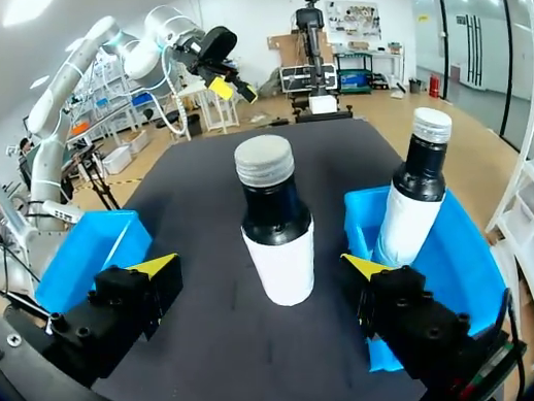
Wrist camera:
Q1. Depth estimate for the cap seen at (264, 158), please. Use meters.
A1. 0.139 meters

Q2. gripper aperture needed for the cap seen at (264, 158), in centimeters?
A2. 3.7 centimeters

